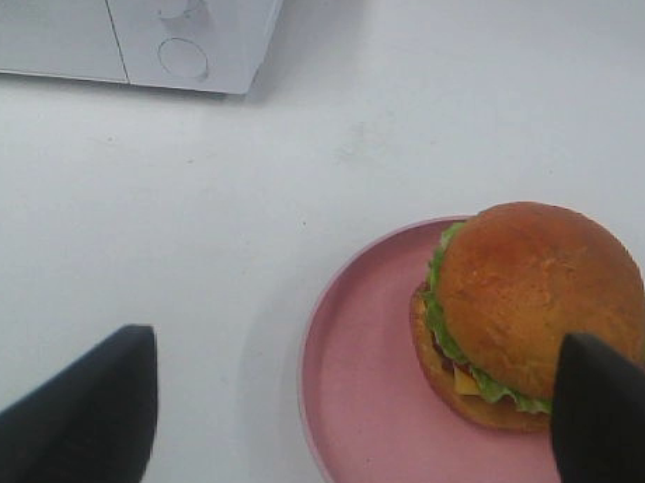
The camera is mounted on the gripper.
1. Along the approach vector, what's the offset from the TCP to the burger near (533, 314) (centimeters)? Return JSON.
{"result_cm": 16.7}
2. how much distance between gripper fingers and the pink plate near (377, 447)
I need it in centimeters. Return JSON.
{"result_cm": 26.1}
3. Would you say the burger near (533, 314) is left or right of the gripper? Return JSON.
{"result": "right"}
